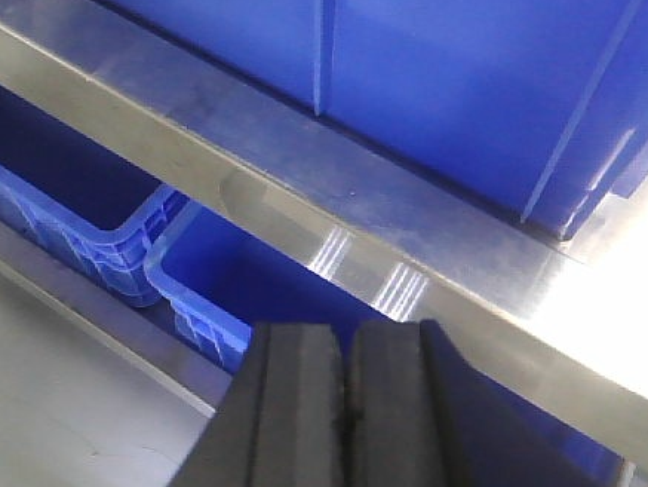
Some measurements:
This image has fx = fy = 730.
**depth from camera for the point at (120, 184)
[cm] A rough figure will do.**
Approximately 89 centimetres.

**Distance of the point at (233, 455) from the lens? [cm] A rough figure will do.**
Approximately 9 centimetres.

**depth of the point at (22, 388)
[cm] A rough figure will do.**
Approximately 116 centimetres.

**Would you say the point at (86, 164) sits under 150 centimetres away from the camera? Answer yes or no.**
Yes.

**the point at (128, 260) vs the point at (57, 20), which is further away**
The point at (128, 260).

**Quick one: depth of the point at (473, 455)? [cm] A rough figure will do.**
Approximately 8 centimetres.

